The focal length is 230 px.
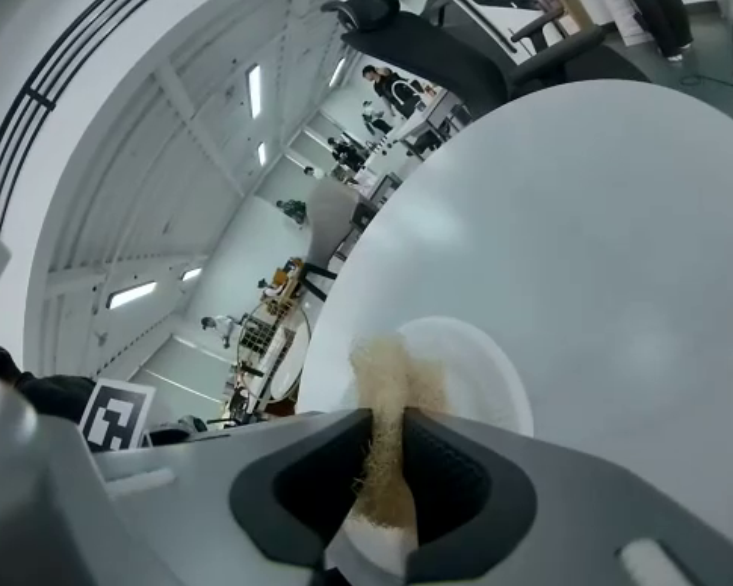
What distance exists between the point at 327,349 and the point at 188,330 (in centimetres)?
523.3

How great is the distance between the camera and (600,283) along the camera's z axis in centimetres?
8.2

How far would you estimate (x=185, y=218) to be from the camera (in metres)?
2.800

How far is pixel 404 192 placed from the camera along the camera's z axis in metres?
0.349

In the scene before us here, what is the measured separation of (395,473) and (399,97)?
2.117m

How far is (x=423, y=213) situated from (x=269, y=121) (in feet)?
13.699

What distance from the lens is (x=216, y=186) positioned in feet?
10.241

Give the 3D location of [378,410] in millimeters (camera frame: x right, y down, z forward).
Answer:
(5, 60, 108)

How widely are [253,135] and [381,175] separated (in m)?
2.964

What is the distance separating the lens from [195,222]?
3.158 metres

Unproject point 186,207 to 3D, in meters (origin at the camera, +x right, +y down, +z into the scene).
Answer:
(-2.527, -1.191, 2.688)

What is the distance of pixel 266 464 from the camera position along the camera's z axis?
6.3cm

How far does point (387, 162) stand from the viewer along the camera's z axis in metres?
3.260

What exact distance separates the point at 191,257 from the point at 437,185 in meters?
4.699

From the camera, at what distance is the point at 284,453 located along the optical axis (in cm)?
6.7

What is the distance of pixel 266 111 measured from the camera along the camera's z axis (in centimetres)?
276.8

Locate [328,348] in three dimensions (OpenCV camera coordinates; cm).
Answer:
(-5.6, 8.0, 32.8)

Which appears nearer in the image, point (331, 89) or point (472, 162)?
point (472, 162)

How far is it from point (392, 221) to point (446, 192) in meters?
0.109
